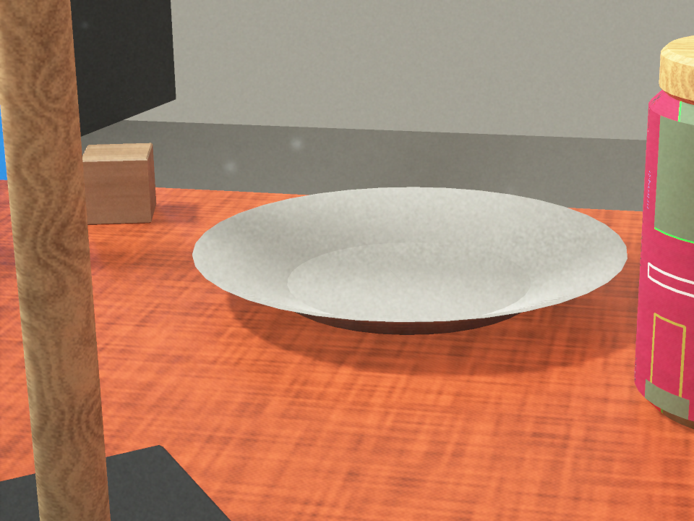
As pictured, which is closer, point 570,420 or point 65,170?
point 65,170

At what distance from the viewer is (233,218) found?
66.8 centimetres

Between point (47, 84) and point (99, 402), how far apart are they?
0.085 m

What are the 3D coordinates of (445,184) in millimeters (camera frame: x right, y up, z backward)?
(301, 233, -4292)

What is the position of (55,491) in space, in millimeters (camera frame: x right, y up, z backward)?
(-75, -59, -362)

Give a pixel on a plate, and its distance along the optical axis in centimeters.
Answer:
(410, 257), 65.8 centimeters

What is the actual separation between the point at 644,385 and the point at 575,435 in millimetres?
34

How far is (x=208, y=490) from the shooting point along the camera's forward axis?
451 mm

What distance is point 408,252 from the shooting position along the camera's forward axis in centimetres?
66.6

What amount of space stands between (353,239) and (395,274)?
5.0cm

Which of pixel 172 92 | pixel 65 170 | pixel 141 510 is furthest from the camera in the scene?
pixel 172 92

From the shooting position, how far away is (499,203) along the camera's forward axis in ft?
2.274

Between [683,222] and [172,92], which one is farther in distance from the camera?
[172,92]

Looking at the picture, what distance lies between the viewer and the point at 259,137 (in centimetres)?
490.4

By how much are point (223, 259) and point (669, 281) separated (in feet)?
0.724

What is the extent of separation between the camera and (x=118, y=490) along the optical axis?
42.0cm

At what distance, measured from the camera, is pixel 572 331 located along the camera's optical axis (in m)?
0.577

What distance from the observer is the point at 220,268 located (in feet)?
1.995
